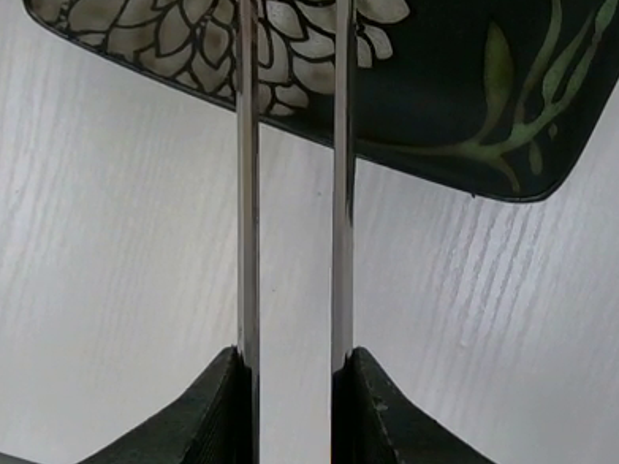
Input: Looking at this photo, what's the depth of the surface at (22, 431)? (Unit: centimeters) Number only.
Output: 26.0
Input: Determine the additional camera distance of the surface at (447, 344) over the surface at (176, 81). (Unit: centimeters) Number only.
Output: 3.7
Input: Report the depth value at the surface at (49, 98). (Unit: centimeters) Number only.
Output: 23.7
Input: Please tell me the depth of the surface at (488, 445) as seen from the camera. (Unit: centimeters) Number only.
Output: 24.9
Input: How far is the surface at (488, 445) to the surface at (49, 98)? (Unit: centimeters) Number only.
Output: 22.0
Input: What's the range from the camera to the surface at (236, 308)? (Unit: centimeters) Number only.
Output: 24.6
